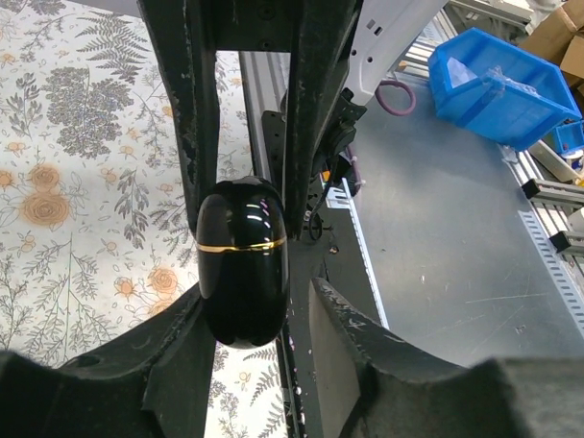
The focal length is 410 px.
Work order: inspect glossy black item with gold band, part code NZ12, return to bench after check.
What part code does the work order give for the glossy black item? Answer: The work order gives the part code NZ12.
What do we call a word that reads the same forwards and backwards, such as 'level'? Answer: A word that reads the same in both directions is called a palindrome.
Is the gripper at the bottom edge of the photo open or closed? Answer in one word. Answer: Open
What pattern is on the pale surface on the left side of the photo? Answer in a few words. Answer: Flowers and leafy sprigs
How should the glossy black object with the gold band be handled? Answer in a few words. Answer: Grip it gently to avoid scratches
